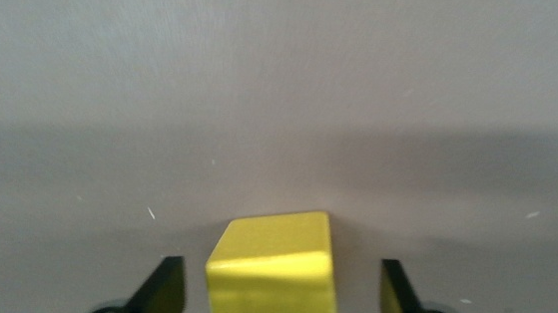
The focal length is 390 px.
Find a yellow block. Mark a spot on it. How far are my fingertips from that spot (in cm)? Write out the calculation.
Where the fingertips would meet: pixel (285, 273), depth: about 16.4 cm
Yellow block: pixel (270, 265), depth: about 14.3 cm
Forward = object depth - fingertip depth = 14.3 - 16.4 = -2.1 cm
Right of the fingertips: about -0.4 cm
Down from the fingertips: about -1.1 cm
Straight-line distance = sqrt(forward^2 + right^2 + down^2) = sqrt((-2.1)^2 + (-0.4)^2 + (-1.1)^2) = 2.4 cm
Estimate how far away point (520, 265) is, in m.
0.19
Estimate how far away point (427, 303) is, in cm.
19.5
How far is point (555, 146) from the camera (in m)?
0.18
